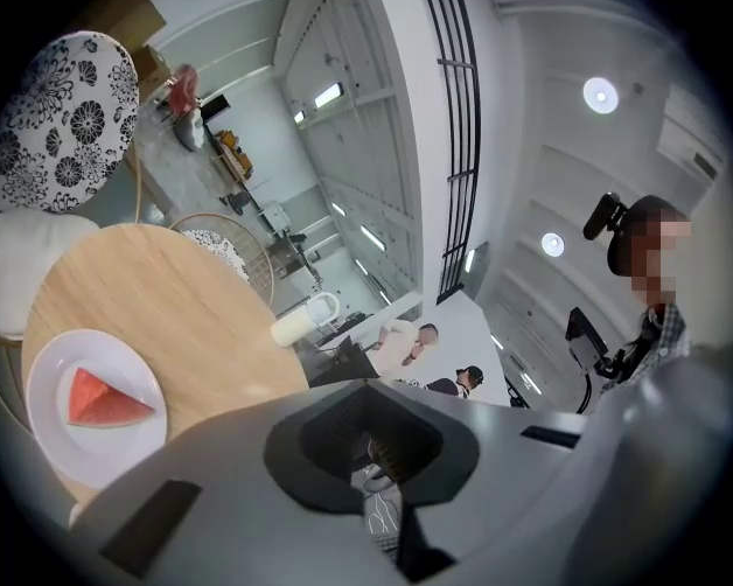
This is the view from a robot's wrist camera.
Is the surface at (210,365) out past 0.4 ft from the camera? Yes or no? Yes
Is the surface at (378,153) out past 20 ft from the camera? Yes or no? No
Is the surface at (355,330) out past 20 ft from the camera? Yes or no? No
Is the surface at (496,283) out past 6 ft from the camera? Yes or no? Yes
Is the surface at (262,305) out past 1 ft from the camera? Yes or no? Yes
Is the surface at (479,222) out past 20 ft from the camera? Yes or no? No
